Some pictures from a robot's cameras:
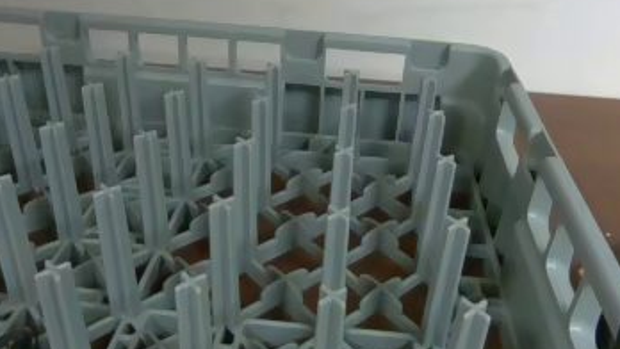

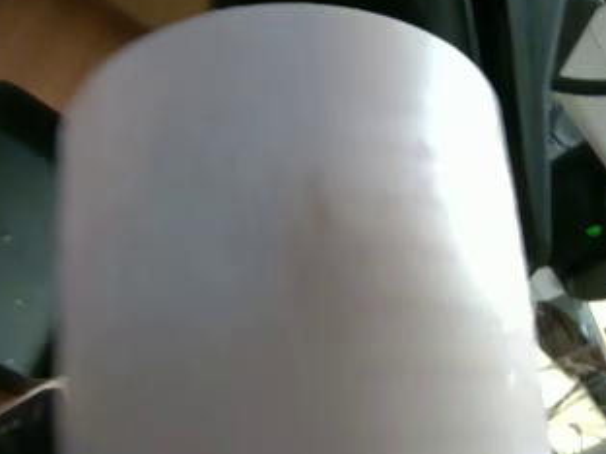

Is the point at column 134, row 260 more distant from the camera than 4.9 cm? yes
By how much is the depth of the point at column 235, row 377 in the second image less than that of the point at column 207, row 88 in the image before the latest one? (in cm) 35.2 cm
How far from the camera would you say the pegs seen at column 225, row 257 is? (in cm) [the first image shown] about 28.1 cm
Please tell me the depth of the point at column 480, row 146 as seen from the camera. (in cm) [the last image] about 8.7 cm
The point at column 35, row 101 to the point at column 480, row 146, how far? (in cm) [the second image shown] about 65.2 cm
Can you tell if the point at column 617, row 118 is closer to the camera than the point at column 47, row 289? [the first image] no
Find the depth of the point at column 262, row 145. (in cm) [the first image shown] about 38.5 cm
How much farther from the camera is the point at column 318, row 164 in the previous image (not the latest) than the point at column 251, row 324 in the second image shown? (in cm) 38.2 cm
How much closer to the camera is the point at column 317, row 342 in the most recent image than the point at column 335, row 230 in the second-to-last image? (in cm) 20.9 cm
